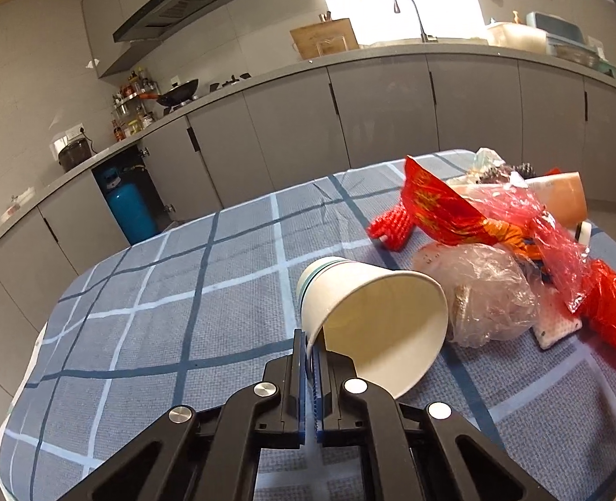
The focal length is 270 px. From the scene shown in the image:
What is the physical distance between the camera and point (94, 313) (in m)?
0.316

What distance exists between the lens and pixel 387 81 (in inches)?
37.21

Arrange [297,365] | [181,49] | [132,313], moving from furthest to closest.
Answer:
[181,49] > [132,313] > [297,365]

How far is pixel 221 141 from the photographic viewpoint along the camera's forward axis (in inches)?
52.76

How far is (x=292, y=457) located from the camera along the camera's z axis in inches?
5.15

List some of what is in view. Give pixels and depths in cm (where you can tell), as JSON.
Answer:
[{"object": "crumpled clear plastic bag", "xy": [488, 304]}, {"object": "red snack wrapper", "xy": [440, 207], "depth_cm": 15.3}, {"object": "white paper cup", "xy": [373, 317], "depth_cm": 15.0}]

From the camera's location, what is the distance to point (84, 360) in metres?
0.237

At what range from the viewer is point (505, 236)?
148mm

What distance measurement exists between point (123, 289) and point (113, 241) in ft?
4.166

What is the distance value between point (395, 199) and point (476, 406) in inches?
11.13

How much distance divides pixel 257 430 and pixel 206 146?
1563 mm

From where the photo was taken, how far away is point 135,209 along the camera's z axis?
154.4 centimetres

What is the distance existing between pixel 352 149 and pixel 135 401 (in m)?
1.225

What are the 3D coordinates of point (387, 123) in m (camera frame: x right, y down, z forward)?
(0.343, -0.555, 1.064)

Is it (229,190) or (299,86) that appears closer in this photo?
(299,86)

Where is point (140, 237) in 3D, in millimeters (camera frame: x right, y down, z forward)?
(-1126, -99, 1595)

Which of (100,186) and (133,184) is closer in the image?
(100,186)

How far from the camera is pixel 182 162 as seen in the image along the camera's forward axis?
1477 mm
